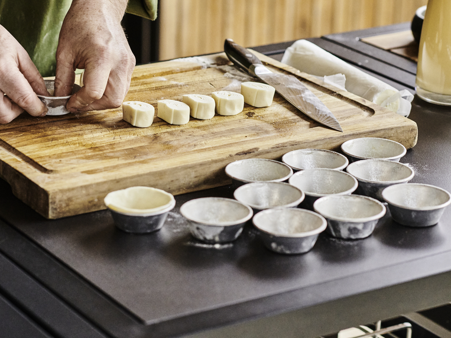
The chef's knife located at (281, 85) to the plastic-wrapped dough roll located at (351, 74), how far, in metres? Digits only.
0.12
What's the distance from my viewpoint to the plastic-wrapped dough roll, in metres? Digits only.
1.26
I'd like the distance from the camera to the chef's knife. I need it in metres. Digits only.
1.19
